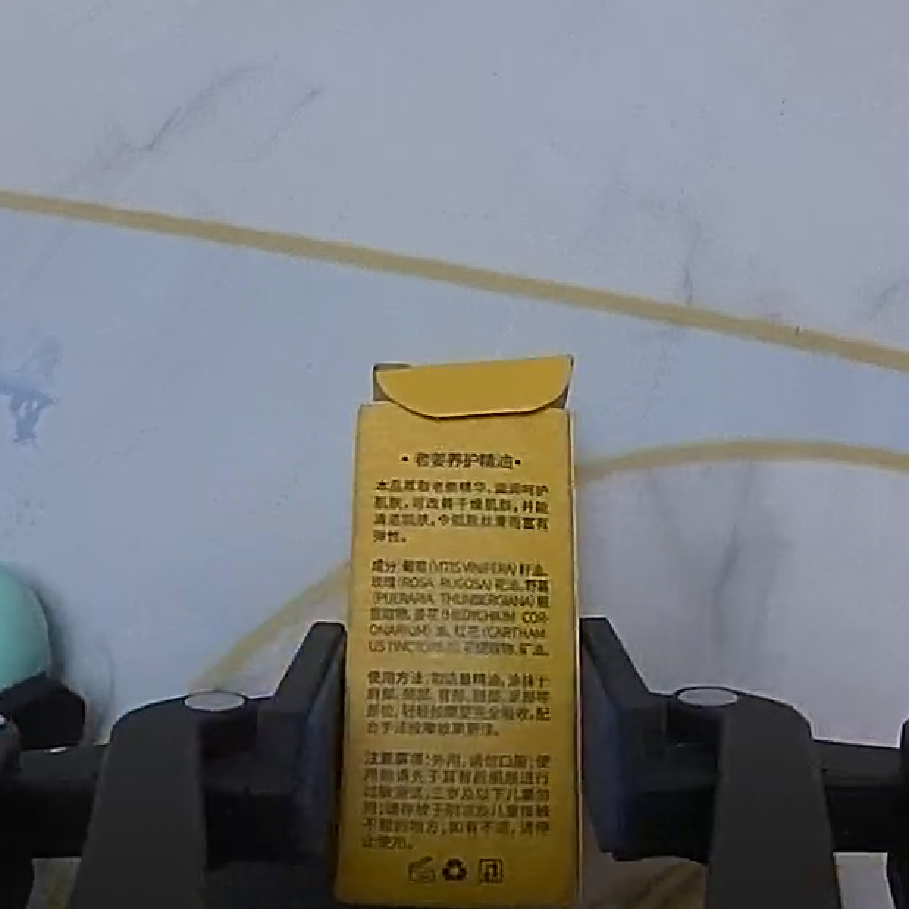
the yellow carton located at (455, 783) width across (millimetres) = 27
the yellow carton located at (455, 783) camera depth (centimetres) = 12
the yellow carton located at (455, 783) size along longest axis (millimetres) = 68
